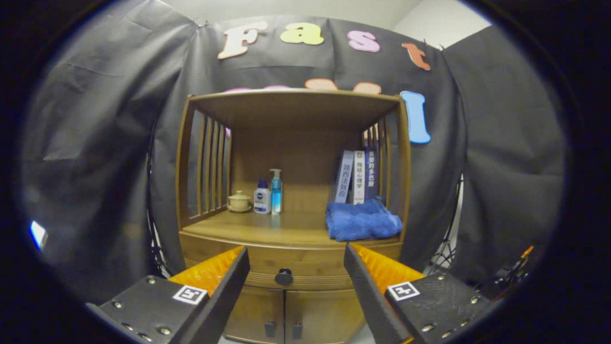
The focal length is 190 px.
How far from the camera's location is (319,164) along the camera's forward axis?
0.756 metres

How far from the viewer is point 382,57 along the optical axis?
779 mm

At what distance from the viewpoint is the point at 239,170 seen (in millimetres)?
747

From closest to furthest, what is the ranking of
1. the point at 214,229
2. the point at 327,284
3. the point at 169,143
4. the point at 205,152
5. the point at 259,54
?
the point at 327,284 → the point at 214,229 → the point at 205,152 → the point at 169,143 → the point at 259,54

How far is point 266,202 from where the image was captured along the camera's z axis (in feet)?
2.135

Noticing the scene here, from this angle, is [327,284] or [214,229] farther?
[214,229]

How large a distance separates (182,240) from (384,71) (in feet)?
3.801

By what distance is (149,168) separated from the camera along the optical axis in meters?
0.617

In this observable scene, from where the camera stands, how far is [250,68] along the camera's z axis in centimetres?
73.4

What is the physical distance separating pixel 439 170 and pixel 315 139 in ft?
2.147

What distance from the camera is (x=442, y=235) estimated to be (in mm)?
832

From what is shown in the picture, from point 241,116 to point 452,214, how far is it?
49.54 inches

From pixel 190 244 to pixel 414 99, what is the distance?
1146 mm

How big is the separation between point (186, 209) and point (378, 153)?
0.592m

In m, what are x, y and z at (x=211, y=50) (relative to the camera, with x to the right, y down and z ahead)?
(-0.500, -0.775, 0.702)

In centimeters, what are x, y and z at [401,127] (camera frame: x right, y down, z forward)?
(23.7, -12.7, 40.4)

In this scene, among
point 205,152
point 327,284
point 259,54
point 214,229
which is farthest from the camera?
point 259,54

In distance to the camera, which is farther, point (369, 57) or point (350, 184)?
point (369, 57)

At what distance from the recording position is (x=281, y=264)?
0.365 metres

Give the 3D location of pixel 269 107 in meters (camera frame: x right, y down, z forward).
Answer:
(-0.099, -0.211, 0.489)

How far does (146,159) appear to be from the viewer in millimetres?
607

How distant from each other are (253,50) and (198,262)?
41.53 inches

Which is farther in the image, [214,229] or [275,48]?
[275,48]
